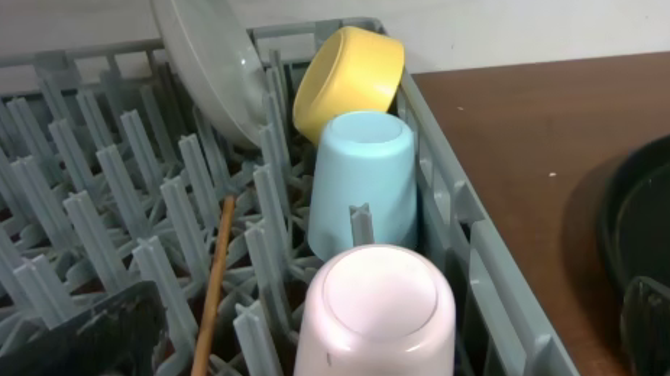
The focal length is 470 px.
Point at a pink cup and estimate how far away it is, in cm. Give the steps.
Location: (372, 320)
Edges: (303, 321), (455, 321)
Apparent span = 455 - 303 = 152 px
Real span ≈ 5.7 cm
Depth = focal length * real span / apparent span = 470 * 5.7 / 152 = 17.6 cm
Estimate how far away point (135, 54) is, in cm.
49.8
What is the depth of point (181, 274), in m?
0.327
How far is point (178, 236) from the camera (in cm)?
29.3
